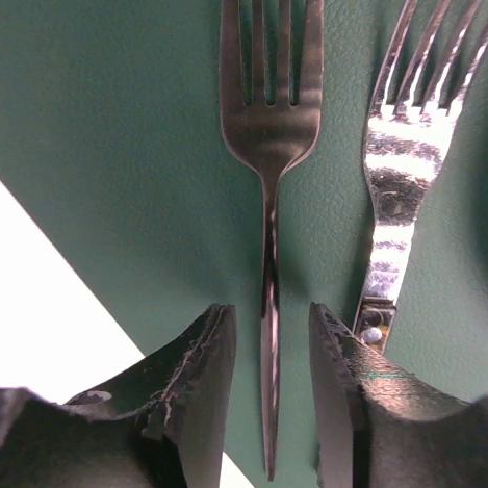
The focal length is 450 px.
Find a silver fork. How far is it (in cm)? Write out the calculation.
Location: (410, 124)
Edge pixels: (363, 147), (437, 173)
Size in the image = sqrt((437 - 363)^2 + (173 - 147)^2) = 78 px
Actual size ≈ 2.3 cm
Distance = focal length * actual size / size in the image = 450 * 2.3 / 78 = 13.3 cm
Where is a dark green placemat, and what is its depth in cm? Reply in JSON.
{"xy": [71, 82], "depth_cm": 12.1}
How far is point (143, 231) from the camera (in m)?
0.14
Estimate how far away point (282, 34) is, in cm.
11.0
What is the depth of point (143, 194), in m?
0.14
